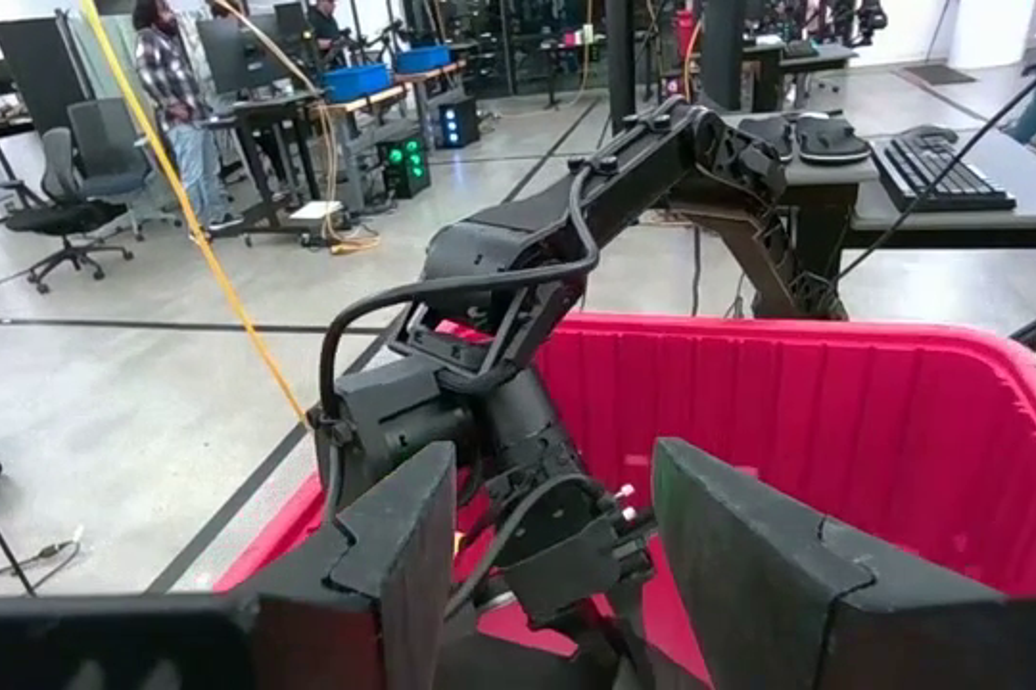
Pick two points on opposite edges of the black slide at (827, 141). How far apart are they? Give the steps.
Real size ≈ 12.2 cm
Edges: (799, 141), (866, 141)
Size in pixels = 866 - 799 = 67 px
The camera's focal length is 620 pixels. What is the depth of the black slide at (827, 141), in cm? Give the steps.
Depth = focal length × real size / size in pixels = 620 × 12.2 / 67 = 112.9 cm
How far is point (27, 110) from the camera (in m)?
4.304
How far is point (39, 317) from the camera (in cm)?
379.7
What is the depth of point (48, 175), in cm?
420.6
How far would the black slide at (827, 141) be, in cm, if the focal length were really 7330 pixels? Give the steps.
Depth = focal length × real size / size in pixels = 7330 × 12.2 / 67 = 1334.7 cm
